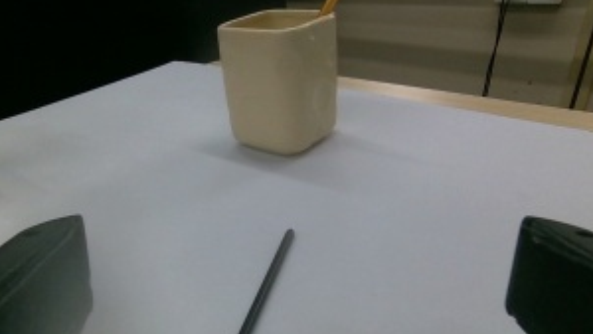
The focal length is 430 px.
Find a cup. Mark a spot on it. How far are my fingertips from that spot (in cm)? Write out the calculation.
Where the fingertips would meet: at (292, 233), depth ≈ 11.2 cm
Cup: at (277, 42), depth ≈ 32.6 cm
Forward = object depth − fingertip depth = 32.6 − 11.2 = 21.4 cm
Right of the fingertips ≈ 0.6 cm
Down from the fingertips ≈ -13.0 cm
Distance = √(forward² + right² + down²) = √(21.4² + 0.6² + (-13.0)²) = 25.0 cm
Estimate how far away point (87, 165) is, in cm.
41.4
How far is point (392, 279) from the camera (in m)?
0.24
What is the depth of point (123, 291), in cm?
25.9
